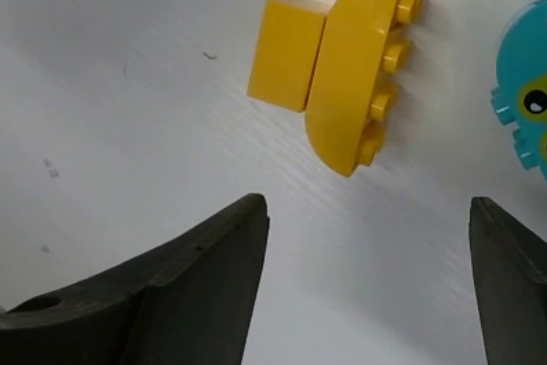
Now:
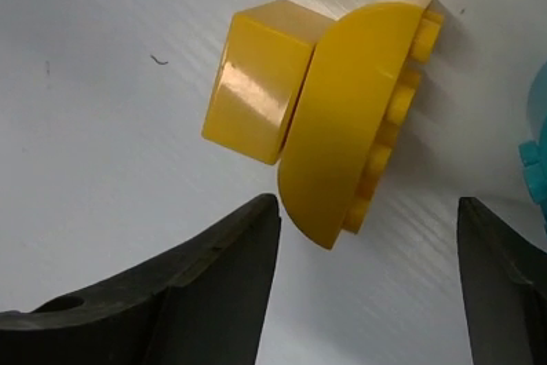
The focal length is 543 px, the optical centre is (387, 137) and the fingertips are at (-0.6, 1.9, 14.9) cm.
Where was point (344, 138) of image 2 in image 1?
[351, 86]
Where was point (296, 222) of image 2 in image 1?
[321, 157]
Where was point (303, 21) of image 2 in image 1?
[317, 6]
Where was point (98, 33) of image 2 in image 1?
[163, 39]
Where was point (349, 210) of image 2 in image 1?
[359, 148]
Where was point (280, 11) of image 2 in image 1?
[299, 1]
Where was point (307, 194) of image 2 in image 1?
[327, 133]
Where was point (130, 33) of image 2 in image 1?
[187, 36]
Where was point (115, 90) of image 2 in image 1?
[176, 83]
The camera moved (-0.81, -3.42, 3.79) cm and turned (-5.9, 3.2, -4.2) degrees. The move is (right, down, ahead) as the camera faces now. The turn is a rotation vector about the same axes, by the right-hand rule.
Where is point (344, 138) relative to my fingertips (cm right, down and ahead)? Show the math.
Same point in image 1: (351, 86)
Lens distortion: small
Without the rotation = (351, 86) rotated by (5.9, -3.2, 4.2) degrees = (326, 25)
Shift in y = 25 - 138 = -113 px
Pixels from centre = 25 - 137 = -112 px
Depth = (focal length × move down - pixels from centre × move ahead) / shift = (543 × (-3.42) - (-112) × 3.79) / (-113) = (-1857.06 - (-424.48)) / (-113) = -1432.58 / (-113) = 12.7 cm
Right of the camera = (x - centre x) × depth / focal length = (344 - 387) × 12.7 / 543 = -1.0 cm
Down from the camera = (y - centre y) × depth / focal length = (138 - 137) × 12.7 / 543 = 0.0 cm
Offset = (right, down, depth) - fingertips = (-1.0, 0.0, 12.7) - (-0.6, 1.9, 14.9) = (-0.4, -1.9, -2.2) cm
Between the fingers? no
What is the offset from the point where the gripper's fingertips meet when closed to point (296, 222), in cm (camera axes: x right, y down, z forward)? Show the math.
Same point in image 1: (321, 157)
Lens distortion: small
Without the rotation = (321, 157) rotated by (5.9, -3.2, 4.2) degrees = (291, 95)
Shift in y = 95 - 222 = -127 px
Pixels from centre = 95 - 137 = -42 px
Depth = (focal length × move down - pixels from centre × move ahead) / shift = (543 × (-3.42) - (-42) × 3.79) / (-127) = (-1857.06 - (-159.18)) / (-127) = -1697.88 / (-127) = 13.4 cm
Right of the camera = (x - centre x) × depth / focal length = (296 - 387) × 13.4 / 543 = -2.2 cm
Down from the camera = (y - centre y) × depth / focal length = (222 - 137) × 13.4 / 543 = 2.1 cm
Offset = (right, down, depth) - fingertips = (-2.2, 2.1, 13.4) - (-0.6, 1.9, 14.9) = (-1.6, 0.2, -1.5) cm
Between the fingers? maybe
